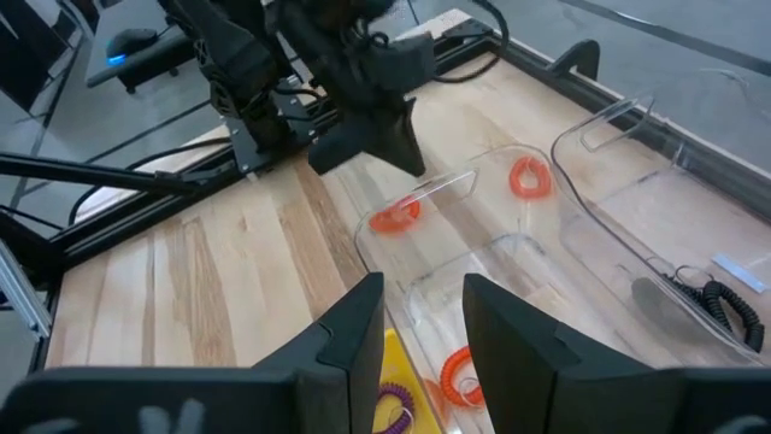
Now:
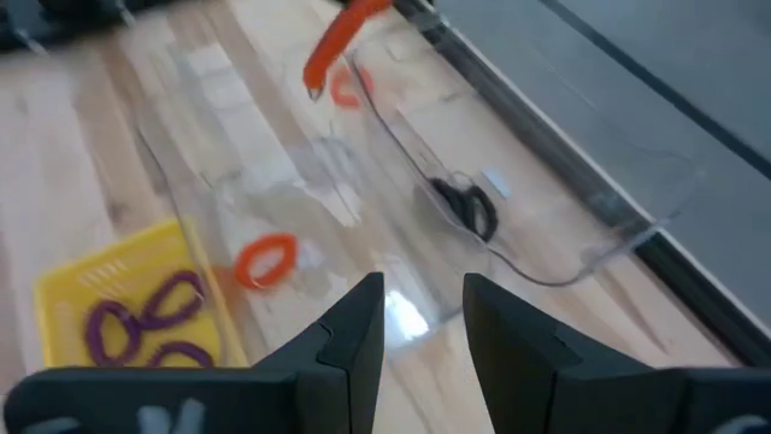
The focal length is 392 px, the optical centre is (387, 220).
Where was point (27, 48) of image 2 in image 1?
[245, 178]
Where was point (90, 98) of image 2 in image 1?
[292, 214]
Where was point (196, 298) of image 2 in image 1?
[404, 414]
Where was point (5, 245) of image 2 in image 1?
[236, 352]
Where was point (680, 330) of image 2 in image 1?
out of view
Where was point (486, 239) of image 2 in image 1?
[754, 350]
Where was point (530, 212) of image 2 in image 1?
out of view
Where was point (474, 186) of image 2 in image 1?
[711, 281]
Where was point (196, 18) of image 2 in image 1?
hidden
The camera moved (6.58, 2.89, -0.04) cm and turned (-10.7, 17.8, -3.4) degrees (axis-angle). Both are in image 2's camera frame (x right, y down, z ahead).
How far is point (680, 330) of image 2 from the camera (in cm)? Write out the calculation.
In image 1: out of view, so can't triangulate
Depth ≈ 32.4 cm
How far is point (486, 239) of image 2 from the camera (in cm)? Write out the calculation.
In image 1: (754, 350)
Lens distortion: small
Without the rotation = (754, 350) rotated by (10.7, -17.8, 3.4) degrees = (559, 269)
Disparity in x = 559 - 486 = 73 px
Pixels from centre = 559 - 387 = 172 px
Depth = (focal length * move right - pixels from centre * move ahead) / disparity = (392 * 6.58 - 172 * (-0.04)) / 73 = (2579.36 - (-6.88)) / 73 = 2586.24 / 73 = 35.4 cm
